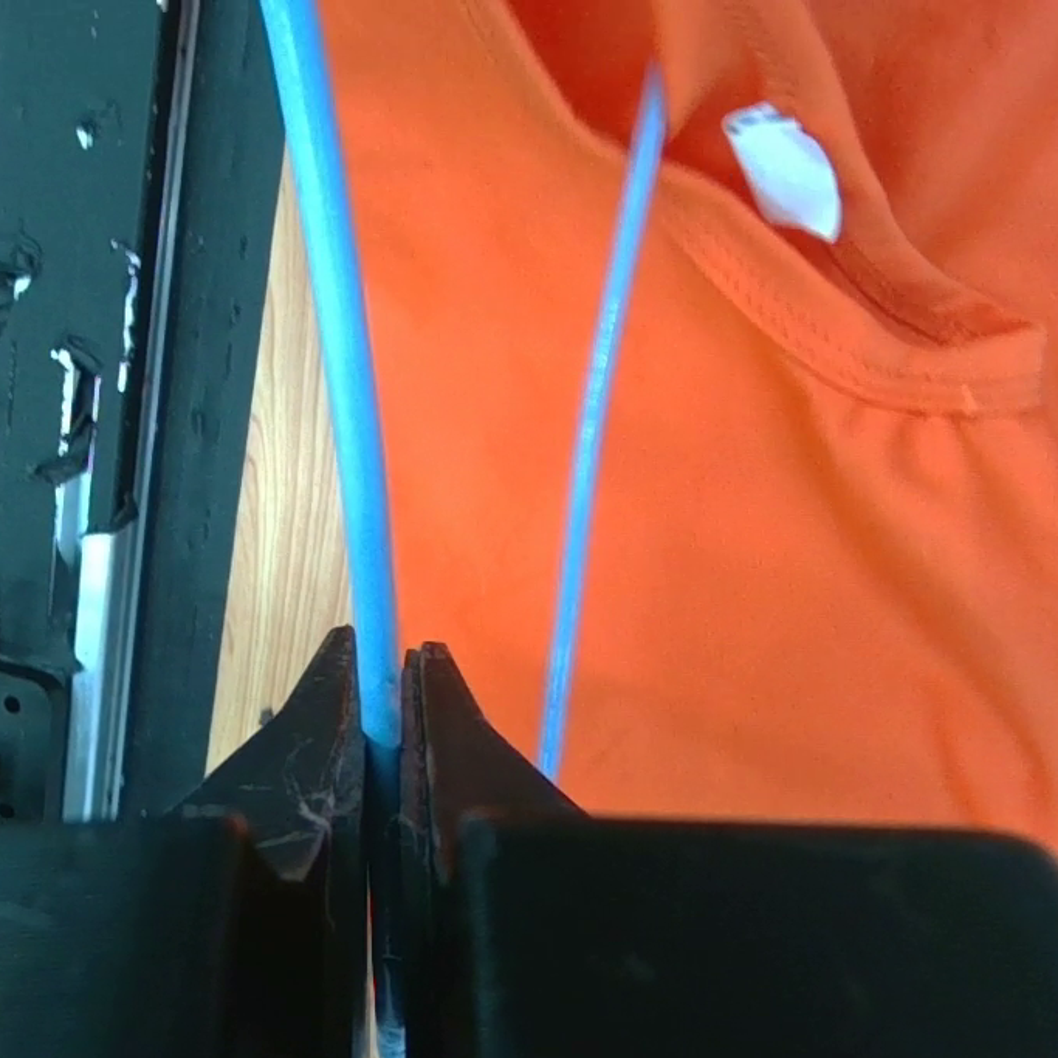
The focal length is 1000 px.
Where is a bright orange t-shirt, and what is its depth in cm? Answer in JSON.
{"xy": [999, 578], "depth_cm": 19.3}
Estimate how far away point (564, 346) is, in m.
0.230
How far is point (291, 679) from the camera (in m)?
0.310
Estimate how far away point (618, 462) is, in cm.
23.0
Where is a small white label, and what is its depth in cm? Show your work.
Position in the image: (786, 164)
Endpoints: (758, 104), (817, 237)
Apparent span = √((817 − 758)² + (237 − 104)²) = 145 px
Physical span ≈ 2.8 cm
Depth = focal length × physical span ÷ apparent span = 1000 × 2.8 ÷ 145 = 19.3 cm
